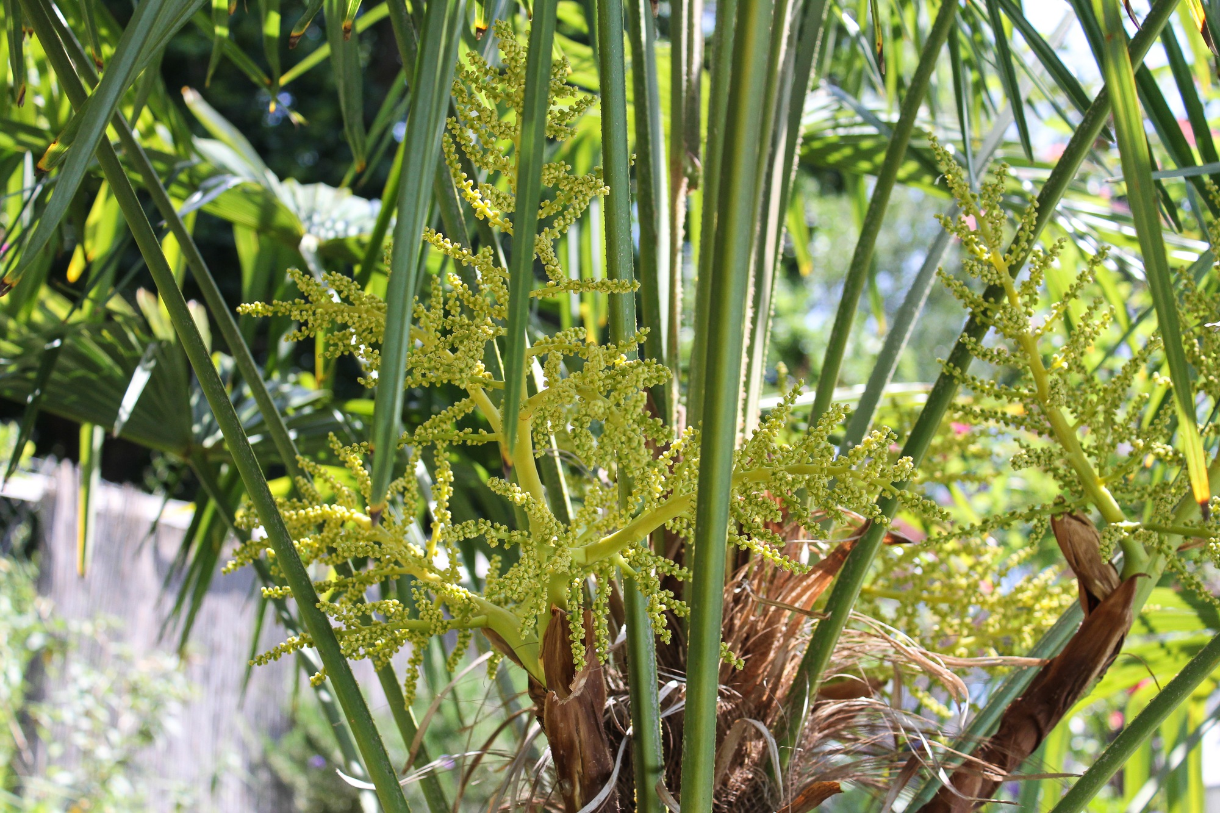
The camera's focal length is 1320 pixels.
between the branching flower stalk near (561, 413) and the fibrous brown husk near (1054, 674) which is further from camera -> The fibrous brown husk, it's more distant.
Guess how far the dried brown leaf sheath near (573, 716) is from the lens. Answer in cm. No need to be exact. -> 81 cm from the camera.
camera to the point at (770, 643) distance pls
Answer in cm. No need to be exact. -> Estimated at 97 cm.
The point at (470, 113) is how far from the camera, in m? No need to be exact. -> 0.78 m, roughly.
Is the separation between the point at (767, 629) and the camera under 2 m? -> Yes.
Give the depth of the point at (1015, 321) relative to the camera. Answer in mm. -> Around 860 mm.
